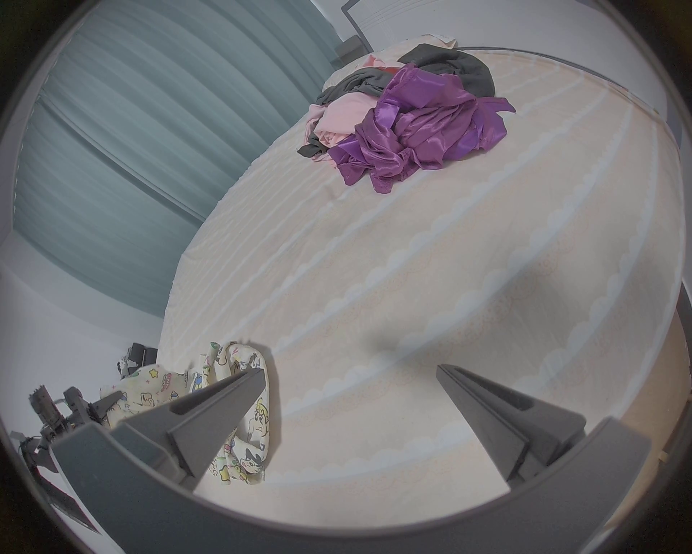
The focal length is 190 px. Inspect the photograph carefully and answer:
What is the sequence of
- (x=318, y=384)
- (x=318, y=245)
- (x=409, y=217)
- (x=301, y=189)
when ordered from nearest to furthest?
1. (x=318, y=384)
2. (x=409, y=217)
3. (x=318, y=245)
4. (x=301, y=189)

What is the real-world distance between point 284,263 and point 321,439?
0.242m

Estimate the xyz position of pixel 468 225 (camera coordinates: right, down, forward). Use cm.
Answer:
(11.7, -4.9, 15.5)

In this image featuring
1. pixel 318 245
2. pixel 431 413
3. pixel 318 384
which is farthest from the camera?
pixel 318 245

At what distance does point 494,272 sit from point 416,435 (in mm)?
143

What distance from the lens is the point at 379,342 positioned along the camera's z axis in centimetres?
16.1

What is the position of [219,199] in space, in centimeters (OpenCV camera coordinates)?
(-99.8, -61.9, 124.1)

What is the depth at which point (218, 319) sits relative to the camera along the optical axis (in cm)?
34.8

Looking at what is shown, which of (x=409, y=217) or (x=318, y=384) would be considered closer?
(x=318, y=384)

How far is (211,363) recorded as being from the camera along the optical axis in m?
0.223

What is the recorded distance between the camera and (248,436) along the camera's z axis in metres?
0.161

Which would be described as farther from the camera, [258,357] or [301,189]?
[301,189]

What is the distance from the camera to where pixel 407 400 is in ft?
0.418

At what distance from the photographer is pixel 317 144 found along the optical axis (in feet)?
1.134

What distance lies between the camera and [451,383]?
0.074 metres

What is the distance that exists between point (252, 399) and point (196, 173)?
1642 mm

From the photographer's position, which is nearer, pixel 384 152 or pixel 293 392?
pixel 293 392

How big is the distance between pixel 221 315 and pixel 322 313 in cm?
27.9

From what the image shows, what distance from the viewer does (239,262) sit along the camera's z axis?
15.50 inches

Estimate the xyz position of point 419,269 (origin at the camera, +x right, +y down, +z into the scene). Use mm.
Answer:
(69, -7, 167)

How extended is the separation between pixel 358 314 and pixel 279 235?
234mm

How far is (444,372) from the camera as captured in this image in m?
0.080

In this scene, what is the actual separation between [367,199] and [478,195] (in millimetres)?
140
